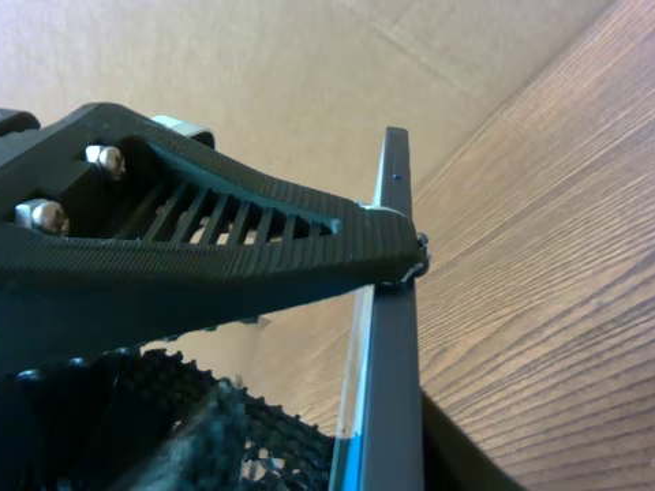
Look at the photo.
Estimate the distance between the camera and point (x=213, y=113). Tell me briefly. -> 579 millimeters.
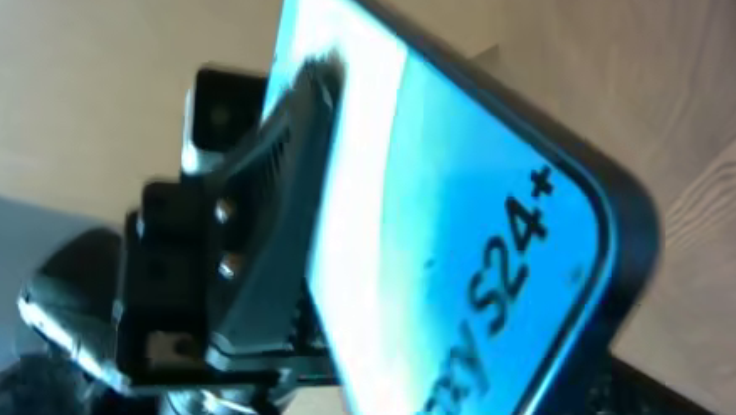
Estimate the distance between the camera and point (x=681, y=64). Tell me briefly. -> 361 millimeters.
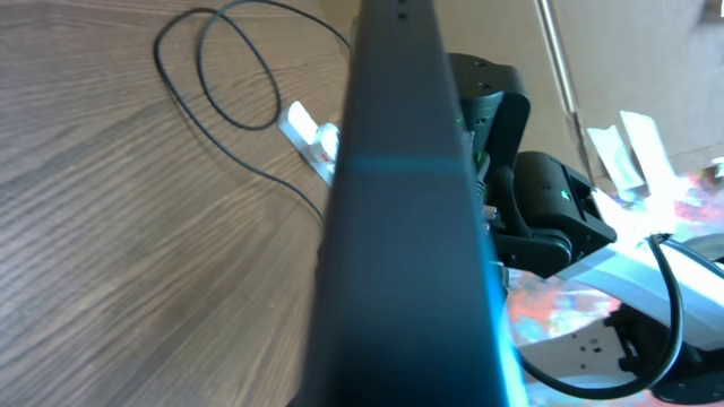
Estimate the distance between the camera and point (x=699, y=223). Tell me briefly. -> 836 millimeters.
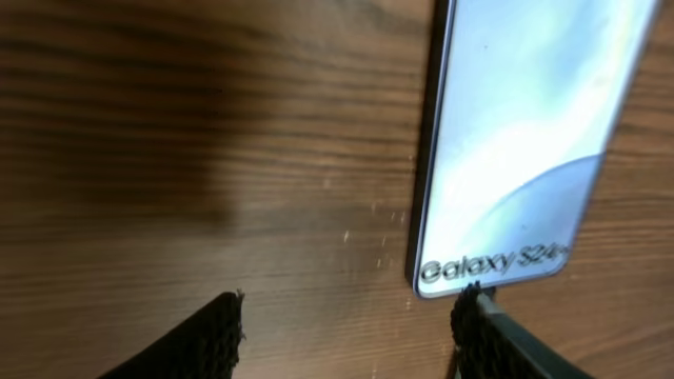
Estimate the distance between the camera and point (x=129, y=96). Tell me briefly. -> 90 millimeters.
